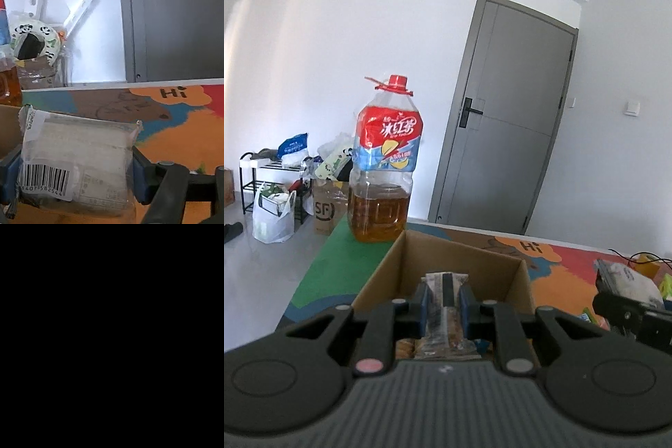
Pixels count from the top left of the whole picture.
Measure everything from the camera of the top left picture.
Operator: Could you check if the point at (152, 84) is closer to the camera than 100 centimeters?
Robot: Yes.
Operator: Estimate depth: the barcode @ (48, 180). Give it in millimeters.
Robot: ~112 millimeters.
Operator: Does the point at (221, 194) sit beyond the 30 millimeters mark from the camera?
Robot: Yes.
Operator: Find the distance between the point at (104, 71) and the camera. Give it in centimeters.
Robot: ~207.9 centimeters.
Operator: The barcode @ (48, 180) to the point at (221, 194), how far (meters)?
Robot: ~0.069 meters.
